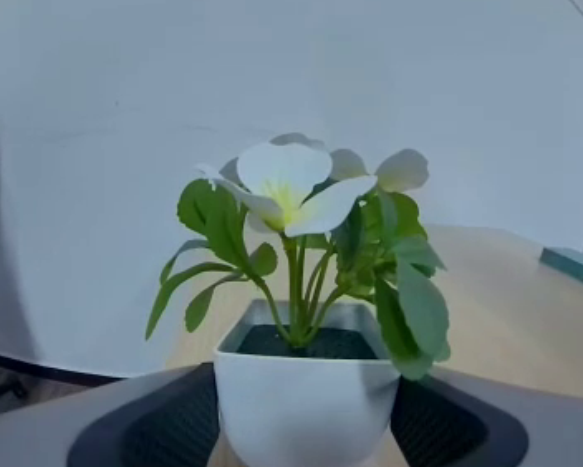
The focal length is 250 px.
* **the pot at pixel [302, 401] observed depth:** 7 cm
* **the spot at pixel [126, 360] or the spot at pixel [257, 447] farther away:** The spot at pixel [126, 360]
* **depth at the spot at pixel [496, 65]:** 67 cm
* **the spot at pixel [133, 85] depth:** 56 cm
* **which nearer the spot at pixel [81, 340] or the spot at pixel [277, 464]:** The spot at pixel [277, 464]
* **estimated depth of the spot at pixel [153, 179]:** 64 cm
